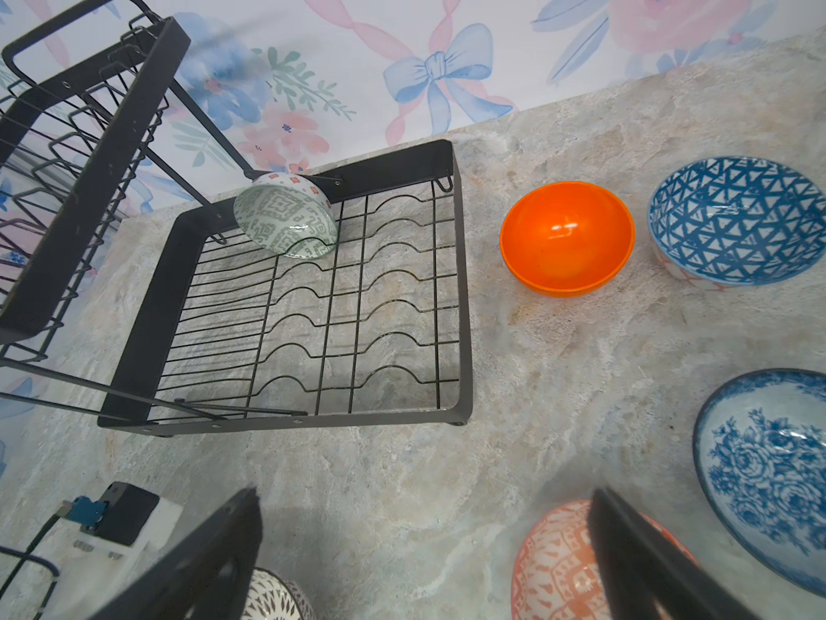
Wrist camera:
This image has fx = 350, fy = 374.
**Question:** Which horizontal direction in the frame leads the grey-green bowl near (285, 220) to the blue-and-white floral bowl near (814, 483)?
**Answer:** Right

**Question:** With the plain orange bowl near (566, 236) as the goal, is the required motion of the blue geometric bowl near (738, 220) to the left or to the right in the image?
**Answer:** Left

**Question:** To put the blue-and-white floral bowl near (814, 483) where the orange-and-white bowl near (551, 569) is, should it go right or left in the photo?
**Answer:** Left

**Question:** To head to the orange-and-white bowl near (551, 569), should the grey-green bowl near (285, 220) move down or up in the image?
**Answer:** Down

**Question:** Which way in the image, up or down, should the robot move the blue geometric bowl near (738, 220) to put it at the orange-and-white bowl near (551, 569)?
**Answer:** Down

**Question:** On screen, must the blue-and-white floral bowl near (814, 483) move down or up to reach the blue geometric bowl near (738, 220)?
**Answer:** Up

**Question:** Judging by the image, which way, down or up, should the blue-and-white floral bowl near (814, 483) go to reach the plain orange bowl near (566, 236)?
**Answer:** Up

**Question:** depth check: moving the plain orange bowl near (566, 236) to the blue-and-white floral bowl near (814, 483), does it go closer to the camera or farther from it?
**Answer:** Closer

